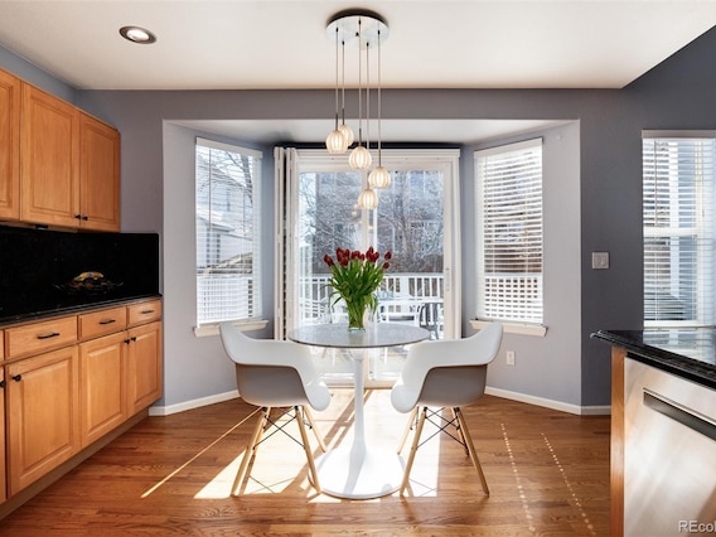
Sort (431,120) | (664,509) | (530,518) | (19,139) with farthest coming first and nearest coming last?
(431,120), (19,139), (530,518), (664,509)

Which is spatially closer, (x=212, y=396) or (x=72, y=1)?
(x=72, y=1)

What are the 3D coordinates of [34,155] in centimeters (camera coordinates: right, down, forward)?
(-183, -64, 229)

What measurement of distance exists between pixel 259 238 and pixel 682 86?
11.9 ft

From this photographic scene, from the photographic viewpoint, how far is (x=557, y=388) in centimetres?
322

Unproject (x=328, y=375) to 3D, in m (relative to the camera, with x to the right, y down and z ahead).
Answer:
(-0.27, 0.98, 3.74)

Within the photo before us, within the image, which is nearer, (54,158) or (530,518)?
(530,518)

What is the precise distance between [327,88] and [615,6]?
1.86 m

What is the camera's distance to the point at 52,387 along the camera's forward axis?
2.04m

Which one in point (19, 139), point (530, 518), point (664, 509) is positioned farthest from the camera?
point (19, 139)

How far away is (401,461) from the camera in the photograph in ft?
7.64

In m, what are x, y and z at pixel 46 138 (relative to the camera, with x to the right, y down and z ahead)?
(-1.82, -0.76, 2.37)

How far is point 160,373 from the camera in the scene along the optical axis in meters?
3.07

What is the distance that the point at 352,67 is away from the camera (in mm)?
2773

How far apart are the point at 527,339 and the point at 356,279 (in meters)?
1.88

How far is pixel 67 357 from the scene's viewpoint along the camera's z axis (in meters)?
2.16

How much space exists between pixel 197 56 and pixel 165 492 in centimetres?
255

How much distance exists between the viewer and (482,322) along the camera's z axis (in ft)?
11.6

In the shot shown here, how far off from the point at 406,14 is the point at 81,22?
1781mm

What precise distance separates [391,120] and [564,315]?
2.03 m

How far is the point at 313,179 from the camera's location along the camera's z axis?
3690 millimetres

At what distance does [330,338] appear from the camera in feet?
6.91

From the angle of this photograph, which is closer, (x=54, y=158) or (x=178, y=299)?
(x=54, y=158)
